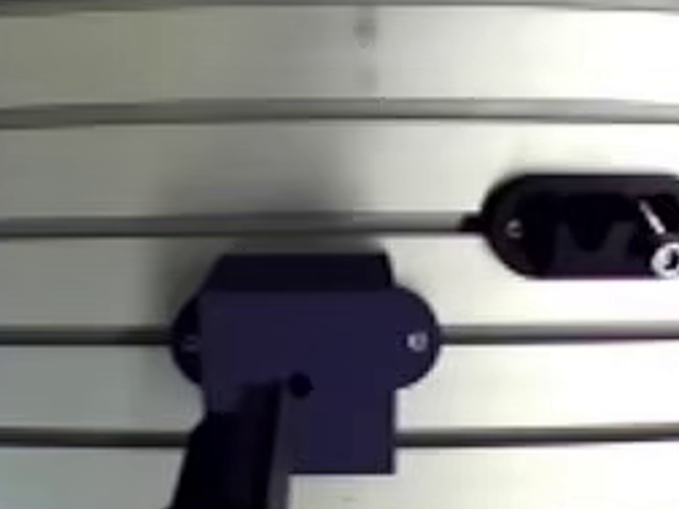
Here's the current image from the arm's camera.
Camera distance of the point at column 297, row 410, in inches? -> 15.5
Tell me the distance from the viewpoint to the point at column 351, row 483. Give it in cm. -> 47.6
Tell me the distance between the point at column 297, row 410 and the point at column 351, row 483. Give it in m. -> 0.097
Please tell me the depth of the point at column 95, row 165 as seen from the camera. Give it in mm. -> 446
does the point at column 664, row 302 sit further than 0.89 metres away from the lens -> no
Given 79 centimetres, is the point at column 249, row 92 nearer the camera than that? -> yes
